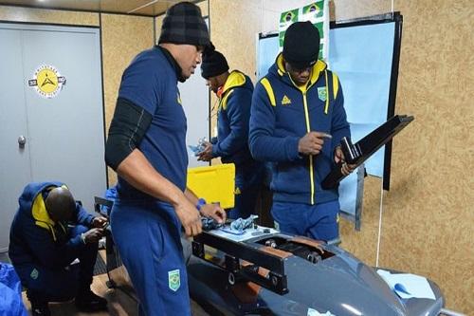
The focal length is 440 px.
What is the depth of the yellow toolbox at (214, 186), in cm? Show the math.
Endpoints: (187, 185), (235, 185)
Physical span ≈ 27.2 cm
Span in pixels = 235 − 187 = 48 px
Depth = focal length × physical span ÷ span in pixels = 440 × 27.2 ÷ 48 = 249.3 cm
